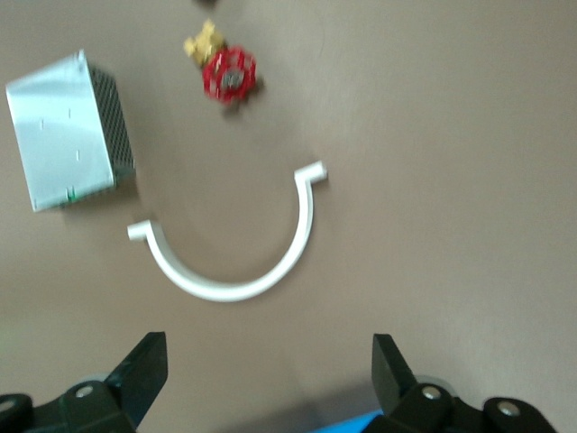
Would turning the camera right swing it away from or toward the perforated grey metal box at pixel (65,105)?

Away from.

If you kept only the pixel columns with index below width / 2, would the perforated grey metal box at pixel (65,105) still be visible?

Yes.

